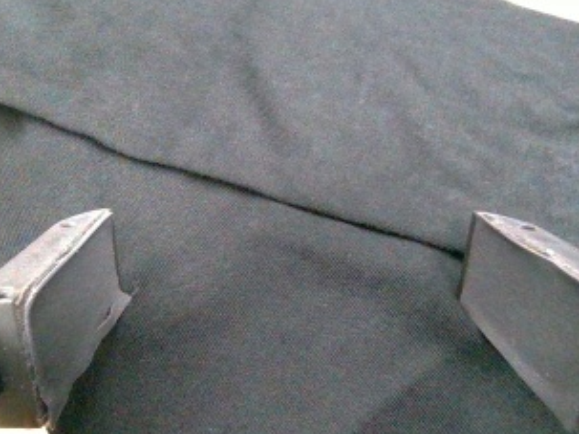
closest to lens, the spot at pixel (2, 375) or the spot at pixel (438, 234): The spot at pixel (2, 375).
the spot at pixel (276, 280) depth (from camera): 0.152 m.
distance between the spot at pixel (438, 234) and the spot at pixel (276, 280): 0.063 m.
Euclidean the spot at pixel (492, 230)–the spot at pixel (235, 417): 0.094 m.
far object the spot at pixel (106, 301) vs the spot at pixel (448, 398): The spot at pixel (448, 398).
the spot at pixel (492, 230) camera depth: 0.095 m.
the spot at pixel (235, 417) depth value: 0.131 m.
